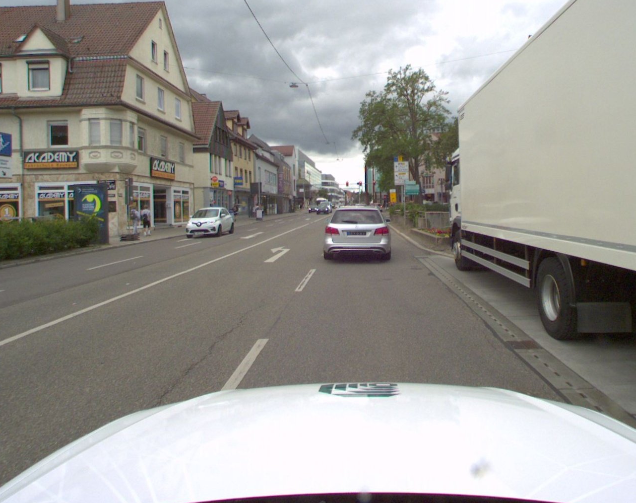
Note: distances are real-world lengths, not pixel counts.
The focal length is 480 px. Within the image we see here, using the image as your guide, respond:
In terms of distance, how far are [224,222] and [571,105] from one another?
23.1 m

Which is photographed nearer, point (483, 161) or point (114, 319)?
point (114, 319)

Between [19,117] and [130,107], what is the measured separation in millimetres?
5937

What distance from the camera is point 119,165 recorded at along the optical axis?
88.7 feet

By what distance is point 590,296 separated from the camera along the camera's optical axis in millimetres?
4771

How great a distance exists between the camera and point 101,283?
32.7 ft

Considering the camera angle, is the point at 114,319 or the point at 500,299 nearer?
the point at 114,319

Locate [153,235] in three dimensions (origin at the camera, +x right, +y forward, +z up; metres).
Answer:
(-9.01, 27.35, 0.95)

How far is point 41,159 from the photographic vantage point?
89.1ft

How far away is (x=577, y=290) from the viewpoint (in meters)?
4.80

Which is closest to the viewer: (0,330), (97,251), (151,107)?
(0,330)

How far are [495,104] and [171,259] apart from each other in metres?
10.3

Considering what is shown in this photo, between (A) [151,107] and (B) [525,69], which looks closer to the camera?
(B) [525,69]

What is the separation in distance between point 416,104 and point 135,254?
4109cm

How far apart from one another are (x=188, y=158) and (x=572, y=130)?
36.5 meters

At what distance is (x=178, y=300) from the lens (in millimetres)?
7847

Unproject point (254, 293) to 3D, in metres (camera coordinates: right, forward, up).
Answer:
(-1.05, 8.34, -0.67)

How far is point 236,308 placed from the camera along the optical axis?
23.6 feet

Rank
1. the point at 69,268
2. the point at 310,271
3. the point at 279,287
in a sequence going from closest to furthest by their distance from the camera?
the point at 279,287 → the point at 310,271 → the point at 69,268

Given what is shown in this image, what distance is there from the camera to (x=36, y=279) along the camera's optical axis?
11386 millimetres

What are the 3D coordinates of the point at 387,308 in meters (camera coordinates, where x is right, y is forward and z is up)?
(1.01, 6.92, -0.79)

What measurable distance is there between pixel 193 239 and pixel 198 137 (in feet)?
56.2

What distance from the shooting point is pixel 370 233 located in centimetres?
1196
